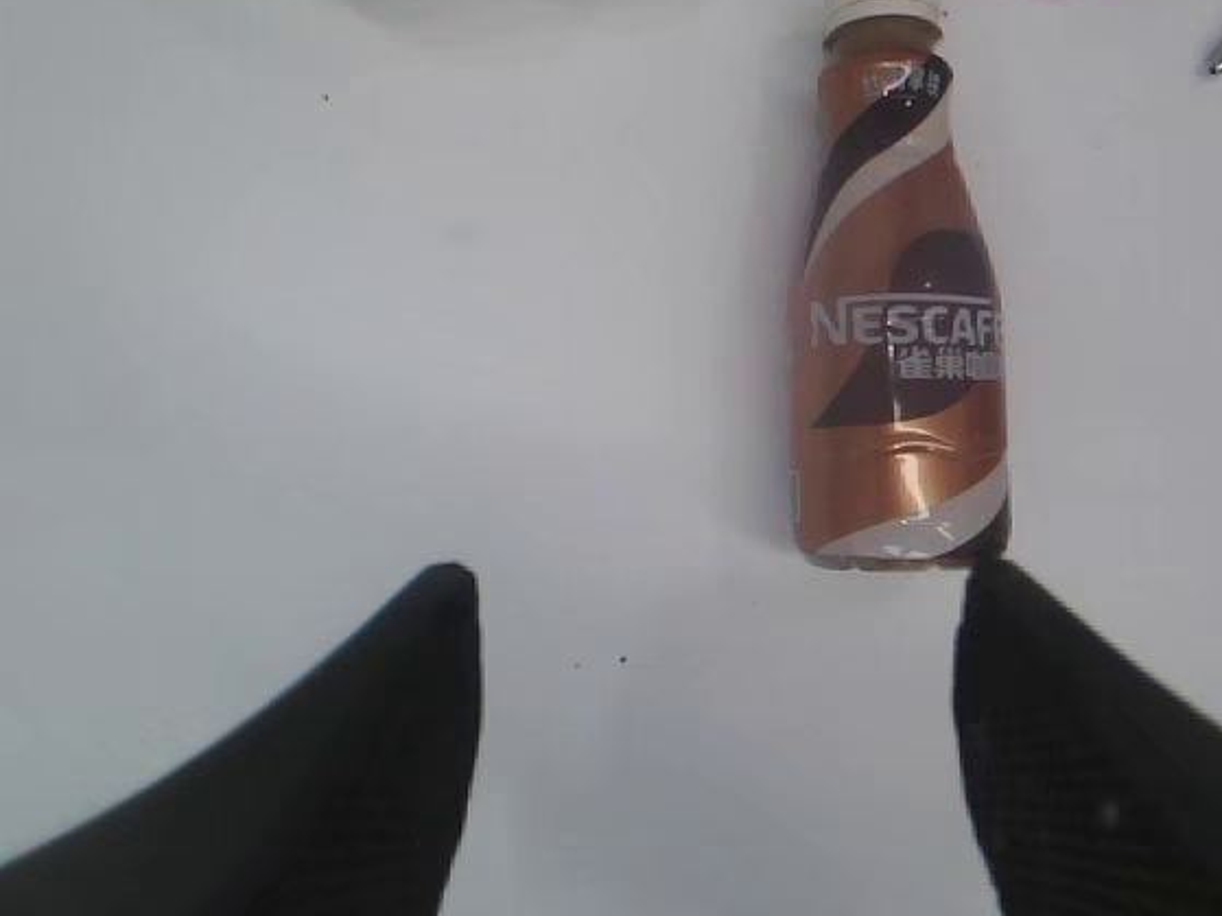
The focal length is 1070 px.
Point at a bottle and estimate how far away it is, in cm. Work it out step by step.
Location: (901, 479)
Opposite edges: (801, 267), (986, 259)
Size in the image = sqrt((986 - 801)**2 + (267 - 259)**2) = 185 px
True size ~ 4.8 cm
Distance from the camera = focal length * true size / size in the image = 1070 * 4.8 / 185 = 27.8 cm
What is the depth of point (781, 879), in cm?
30.8
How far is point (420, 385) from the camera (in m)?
0.302
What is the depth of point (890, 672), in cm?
31.8
